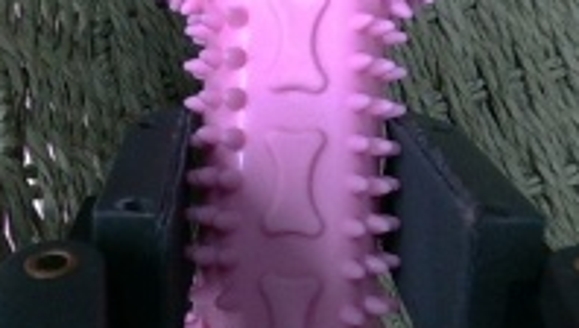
At what distance from the camera does the surface at [492, 259] appear (m)? Answer in a sentence.
The range from the camera to the surface at [492, 259] is 0.071 meters.

At what distance from the camera does the surface at [308, 106] appear (m)? Answer in a sentence.
The range from the camera to the surface at [308, 106] is 0.078 meters.

At what distance from the camera does the surface at [571, 147] appear (m)? Answer in a sentence.
The range from the camera to the surface at [571, 147] is 0.170 meters.

At what distance from the camera does the surface at [206, 62] appear (m)? Answer in a sentence.
The range from the camera to the surface at [206, 62] is 0.080 meters.

At what distance from the camera does the surface at [36, 262] appear (m)? Answer in a sentence.
The range from the camera to the surface at [36, 262] is 0.065 meters.

